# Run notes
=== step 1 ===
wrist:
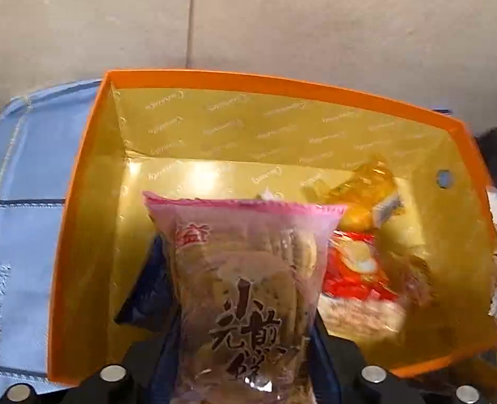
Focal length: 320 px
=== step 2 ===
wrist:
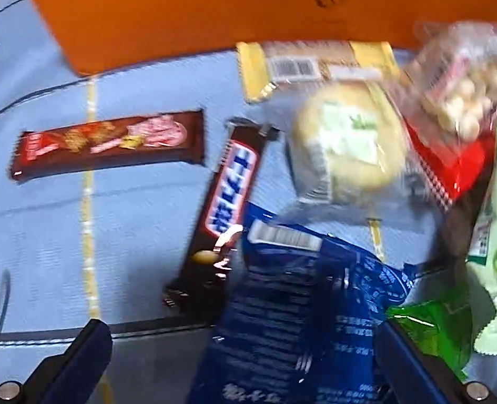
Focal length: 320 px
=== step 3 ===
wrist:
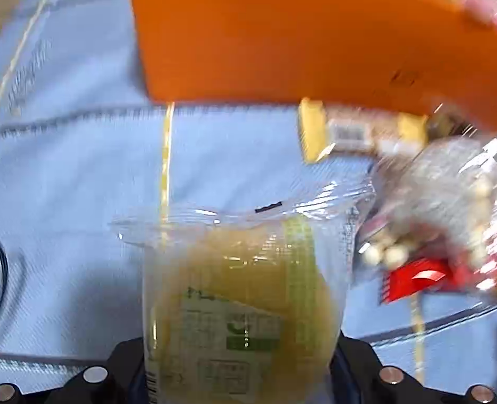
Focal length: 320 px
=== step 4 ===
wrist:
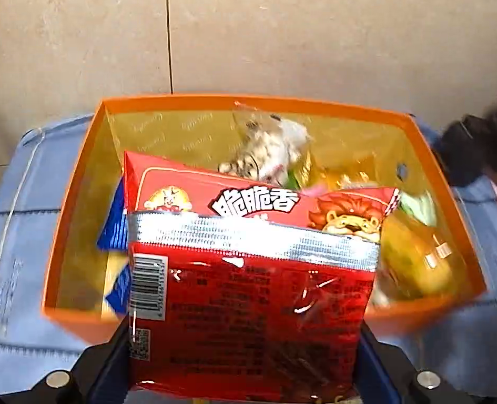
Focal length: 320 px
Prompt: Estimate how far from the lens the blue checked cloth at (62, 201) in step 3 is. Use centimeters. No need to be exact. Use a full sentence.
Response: Seen from the camera, the blue checked cloth at (62, 201) in step 3 lies at a depth of 17 centimeters.

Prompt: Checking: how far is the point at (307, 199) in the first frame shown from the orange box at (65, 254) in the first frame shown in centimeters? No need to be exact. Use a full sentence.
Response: The direct distance between the point at (307, 199) in the first frame shown and the orange box at (65, 254) in the first frame shown works out to 23 centimeters.

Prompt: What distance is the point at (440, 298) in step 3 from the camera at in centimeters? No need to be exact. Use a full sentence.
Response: The estimated depth of the point at (440, 298) in step 3 from the camera is 17 centimeters.

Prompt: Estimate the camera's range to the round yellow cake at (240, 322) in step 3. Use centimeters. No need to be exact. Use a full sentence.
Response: Looking through the camera, the round yellow cake at (240, 322) in step 3 is about 8 centimeters away.

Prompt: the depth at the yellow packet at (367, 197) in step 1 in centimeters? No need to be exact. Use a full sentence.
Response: The distance between the lens and the yellow packet at (367, 197) in step 1 is 28 centimeters.

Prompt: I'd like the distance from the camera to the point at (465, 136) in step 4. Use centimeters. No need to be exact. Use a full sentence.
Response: Looking through the camera, the point at (465, 136) in step 4 is about 39 centimeters away.

